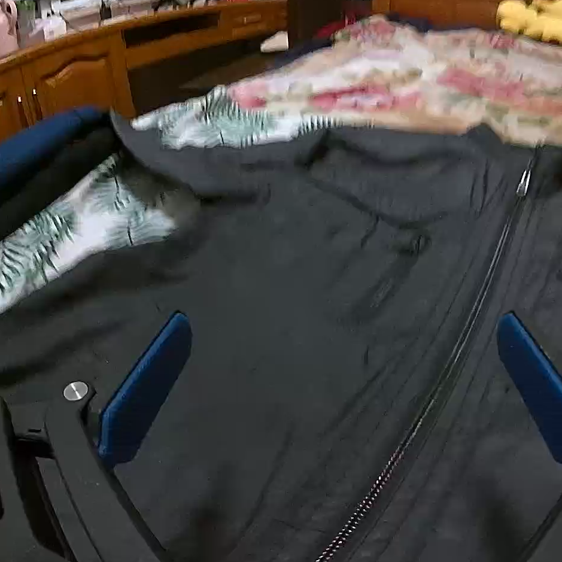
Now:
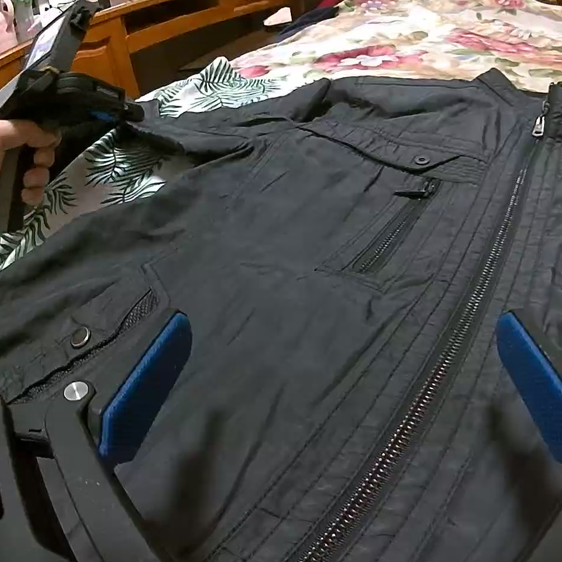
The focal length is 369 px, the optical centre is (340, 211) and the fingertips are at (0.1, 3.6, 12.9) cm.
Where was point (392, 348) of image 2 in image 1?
[386, 391]
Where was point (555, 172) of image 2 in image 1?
[535, 229]
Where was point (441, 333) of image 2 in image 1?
[427, 379]
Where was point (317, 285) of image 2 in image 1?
[320, 333]
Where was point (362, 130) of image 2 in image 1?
[359, 182]
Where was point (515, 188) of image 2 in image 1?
[498, 244]
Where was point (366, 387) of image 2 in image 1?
[364, 423]
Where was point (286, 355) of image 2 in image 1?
[295, 394]
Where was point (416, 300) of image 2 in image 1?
[407, 349]
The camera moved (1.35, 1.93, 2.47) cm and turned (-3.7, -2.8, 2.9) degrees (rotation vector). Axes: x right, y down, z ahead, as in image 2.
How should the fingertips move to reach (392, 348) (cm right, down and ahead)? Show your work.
Same point in image 1: (386, 391)
Lens distortion: too large to triangulate
Depth by eye ~ 14.4 cm
Right of the camera ~ 2.1 cm
Down from the camera ~ 5.7 cm
From the fingertips = (right, down, depth) - fingertips = (2.1, 5.7, 14.4) - (0.1, 3.6, 12.9) = (2.0, 2.1, 1.5) cm
Between the fingers? no
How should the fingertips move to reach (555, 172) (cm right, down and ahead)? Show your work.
Same point in image 1: (535, 229)
Lens distortion: too large to triangulate
Depth by eye ~ 25.3 cm
Right of the camera ~ 16.9 cm
Down from the camera ~ -3.1 cm
From the fingertips = (right, down, depth) - fingertips = (16.9, -3.1, 25.3) - (0.1, 3.6, 12.9) = (16.8, -6.7, 12.4) cm
Between the fingers? no
